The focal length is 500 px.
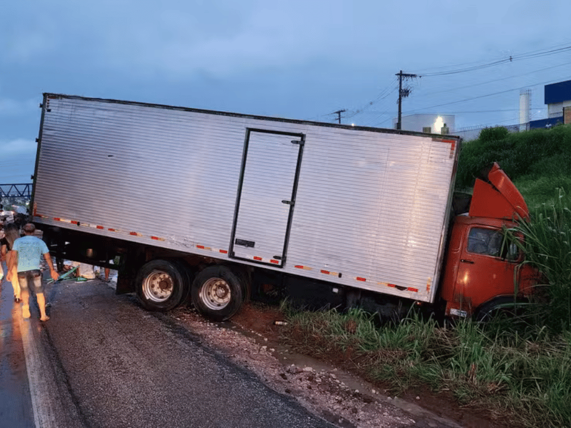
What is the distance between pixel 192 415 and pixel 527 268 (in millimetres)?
5277

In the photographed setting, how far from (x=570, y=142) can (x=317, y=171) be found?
75.8ft

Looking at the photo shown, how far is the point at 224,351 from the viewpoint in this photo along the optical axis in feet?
22.0

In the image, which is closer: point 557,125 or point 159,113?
point 159,113

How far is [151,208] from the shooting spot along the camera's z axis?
28.7ft

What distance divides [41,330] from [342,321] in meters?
4.51

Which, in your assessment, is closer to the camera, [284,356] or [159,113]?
[284,356]

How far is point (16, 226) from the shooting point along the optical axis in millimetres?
15320

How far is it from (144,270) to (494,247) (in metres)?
5.81

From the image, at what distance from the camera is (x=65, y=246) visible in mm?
9818

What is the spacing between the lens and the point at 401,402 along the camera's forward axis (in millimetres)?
5374

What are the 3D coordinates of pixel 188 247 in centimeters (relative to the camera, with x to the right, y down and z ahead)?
(-168, 58, 857)

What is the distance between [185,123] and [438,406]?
19.5ft

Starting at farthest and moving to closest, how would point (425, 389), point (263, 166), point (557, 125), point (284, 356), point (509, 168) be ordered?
point (557, 125), point (509, 168), point (263, 166), point (284, 356), point (425, 389)

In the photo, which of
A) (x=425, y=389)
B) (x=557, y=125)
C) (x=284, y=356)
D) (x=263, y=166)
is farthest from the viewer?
(x=557, y=125)

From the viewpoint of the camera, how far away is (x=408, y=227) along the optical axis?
297 inches

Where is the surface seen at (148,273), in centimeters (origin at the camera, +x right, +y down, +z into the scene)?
(-244, 106, 884)

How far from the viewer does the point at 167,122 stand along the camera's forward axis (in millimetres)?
8750

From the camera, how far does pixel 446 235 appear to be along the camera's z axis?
765cm

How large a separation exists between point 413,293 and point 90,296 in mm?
6378

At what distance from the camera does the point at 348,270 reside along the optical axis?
7826 millimetres

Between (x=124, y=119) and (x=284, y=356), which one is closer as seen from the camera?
(x=284, y=356)

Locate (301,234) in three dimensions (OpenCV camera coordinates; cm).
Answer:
(26, 33, 805)
